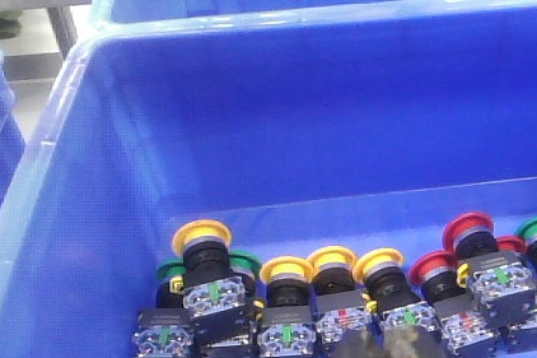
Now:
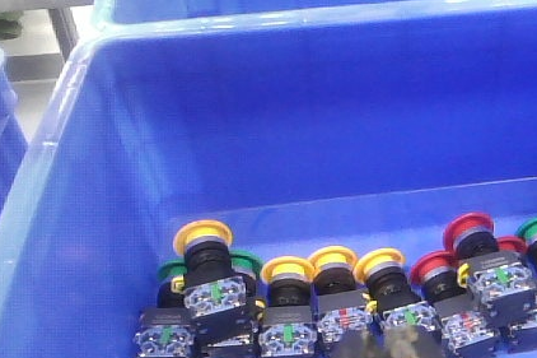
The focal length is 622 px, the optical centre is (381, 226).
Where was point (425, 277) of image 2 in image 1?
[425, 277]
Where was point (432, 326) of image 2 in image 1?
[431, 327]
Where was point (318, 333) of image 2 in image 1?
[317, 333]
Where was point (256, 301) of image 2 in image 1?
[255, 301]
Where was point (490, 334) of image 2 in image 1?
[490, 334]
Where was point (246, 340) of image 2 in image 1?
[245, 341]
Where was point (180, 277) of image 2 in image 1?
[178, 277]
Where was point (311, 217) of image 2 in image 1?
[310, 217]
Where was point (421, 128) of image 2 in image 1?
[421, 127]
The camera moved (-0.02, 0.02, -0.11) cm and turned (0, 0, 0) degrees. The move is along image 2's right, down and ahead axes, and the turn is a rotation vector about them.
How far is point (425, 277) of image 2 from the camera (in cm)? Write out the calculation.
Same point in image 1: (425, 277)
Lens distortion: small
With the camera's turn undone = (425, 277) rotated by (0, 0, 0) degrees = (425, 277)
Disparity in x = 425 - 425 = 0 px, too small to triangulate
Depth by eye ≈ 43.4 cm
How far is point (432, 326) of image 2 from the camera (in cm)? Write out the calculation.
Same point in image 1: (431, 327)
Lens distortion: small
With the camera's turn undone = (431, 327) rotated by (0, 0, 0) degrees = (431, 327)
Disparity in x = 431 - 432 = -1 px, too small to triangulate
Depth by eye ≈ 40.0 cm
